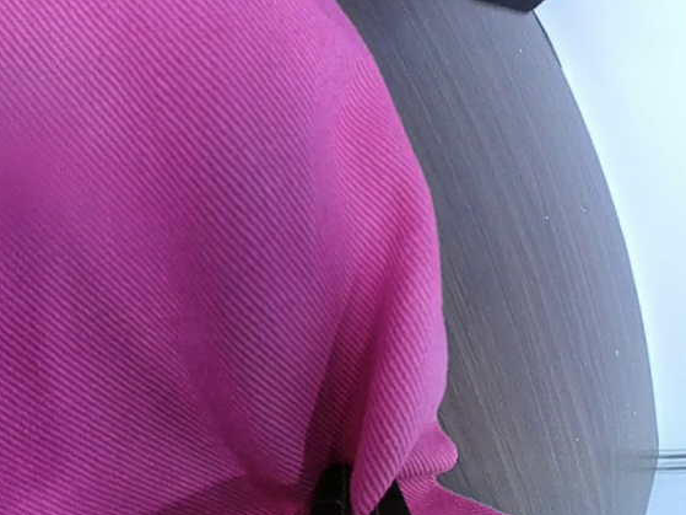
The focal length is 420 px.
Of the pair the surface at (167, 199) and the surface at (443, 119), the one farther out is the surface at (443, 119).
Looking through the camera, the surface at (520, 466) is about 17.3 centimeters away.
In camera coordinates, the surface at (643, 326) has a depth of 42.6 centimeters.
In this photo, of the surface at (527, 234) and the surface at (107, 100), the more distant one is the surface at (527, 234).
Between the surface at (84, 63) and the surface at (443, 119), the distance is 15.4 centimeters.
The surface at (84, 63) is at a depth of 6.4 centimeters.
